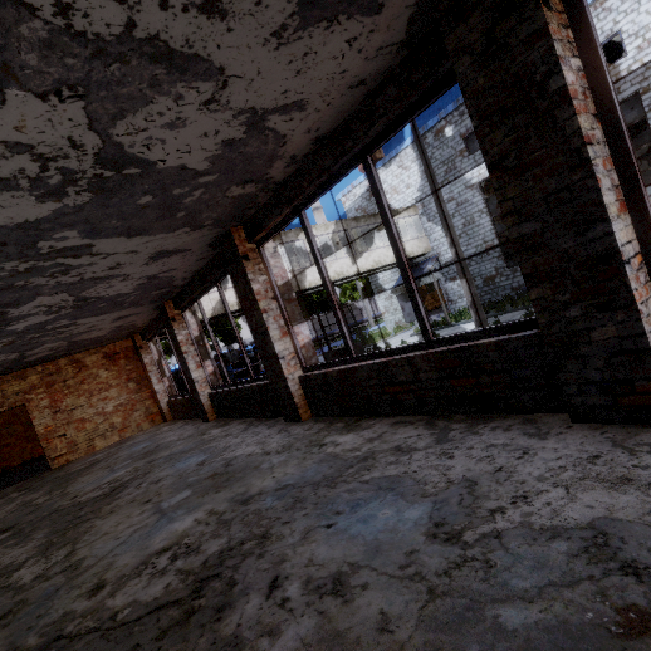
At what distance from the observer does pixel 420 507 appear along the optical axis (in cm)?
262

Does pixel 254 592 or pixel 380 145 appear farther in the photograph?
pixel 380 145

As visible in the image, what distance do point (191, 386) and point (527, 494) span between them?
901 centimetres

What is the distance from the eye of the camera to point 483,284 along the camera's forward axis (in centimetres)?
2502

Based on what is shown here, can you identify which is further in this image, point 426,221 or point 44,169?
point 426,221

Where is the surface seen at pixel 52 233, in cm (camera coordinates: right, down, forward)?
(-285, -95, 409)

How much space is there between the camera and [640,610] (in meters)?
1.45

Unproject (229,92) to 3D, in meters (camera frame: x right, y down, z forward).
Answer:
(-0.72, -1.72, 3.08)

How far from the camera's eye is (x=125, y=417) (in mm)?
13195

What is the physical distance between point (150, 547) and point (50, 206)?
322 cm

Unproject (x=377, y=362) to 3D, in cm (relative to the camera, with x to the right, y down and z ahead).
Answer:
(61, 46, 483)

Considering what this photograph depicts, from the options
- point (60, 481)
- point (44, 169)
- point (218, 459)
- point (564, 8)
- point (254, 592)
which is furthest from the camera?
point (60, 481)

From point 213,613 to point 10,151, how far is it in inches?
129

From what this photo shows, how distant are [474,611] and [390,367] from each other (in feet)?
10.2

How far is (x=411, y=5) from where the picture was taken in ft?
9.80

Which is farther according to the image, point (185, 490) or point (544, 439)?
point (185, 490)

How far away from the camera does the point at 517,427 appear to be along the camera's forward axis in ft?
11.0

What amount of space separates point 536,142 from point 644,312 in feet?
4.20

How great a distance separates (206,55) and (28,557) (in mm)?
5365

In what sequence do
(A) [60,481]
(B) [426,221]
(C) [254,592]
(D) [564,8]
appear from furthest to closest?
(B) [426,221], (A) [60,481], (D) [564,8], (C) [254,592]

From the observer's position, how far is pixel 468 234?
24899 millimetres

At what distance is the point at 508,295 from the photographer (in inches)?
930

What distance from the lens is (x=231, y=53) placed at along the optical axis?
8.89 feet
